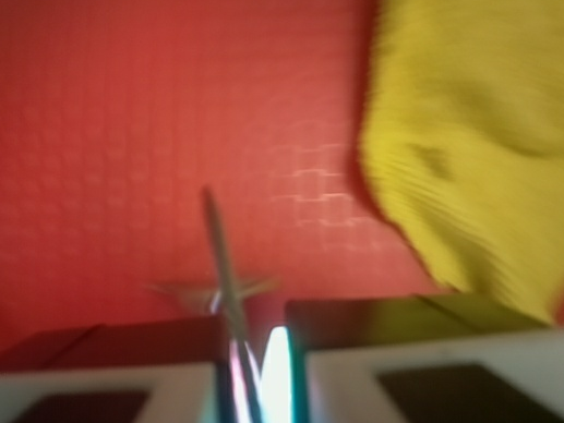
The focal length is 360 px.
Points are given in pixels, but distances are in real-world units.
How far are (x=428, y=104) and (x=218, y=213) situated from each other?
8.4 cm

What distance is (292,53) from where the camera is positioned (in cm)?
13.4

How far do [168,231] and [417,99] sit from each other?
0.101 meters

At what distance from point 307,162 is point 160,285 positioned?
0.225ft

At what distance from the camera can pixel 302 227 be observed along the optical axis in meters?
0.129

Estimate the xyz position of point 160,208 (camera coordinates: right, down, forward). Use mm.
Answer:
(-44, -1, 128)

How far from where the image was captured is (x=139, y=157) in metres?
0.130

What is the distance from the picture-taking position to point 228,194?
0.129m

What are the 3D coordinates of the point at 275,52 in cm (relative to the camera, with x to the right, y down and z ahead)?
(-0.2, -5.9, 13.4)

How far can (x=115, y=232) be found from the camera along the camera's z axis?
127 millimetres

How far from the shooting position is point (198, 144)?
13.1 centimetres

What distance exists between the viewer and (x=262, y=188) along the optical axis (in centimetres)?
13.0

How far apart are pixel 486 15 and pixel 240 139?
3.85 inches

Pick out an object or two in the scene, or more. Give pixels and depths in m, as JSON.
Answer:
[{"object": "cloth", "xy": [476, 117], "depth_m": 0.129}, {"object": "keys", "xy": [223, 269], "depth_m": 0.127}]

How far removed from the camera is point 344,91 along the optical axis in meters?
0.134
